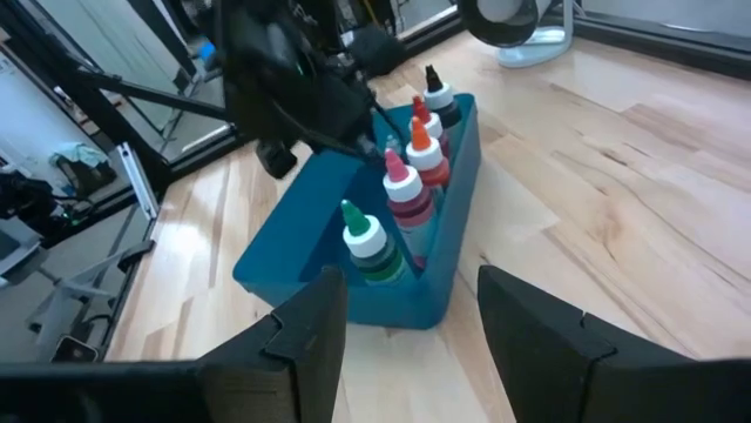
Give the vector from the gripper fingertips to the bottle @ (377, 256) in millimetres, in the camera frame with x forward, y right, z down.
[152, -11, 10]

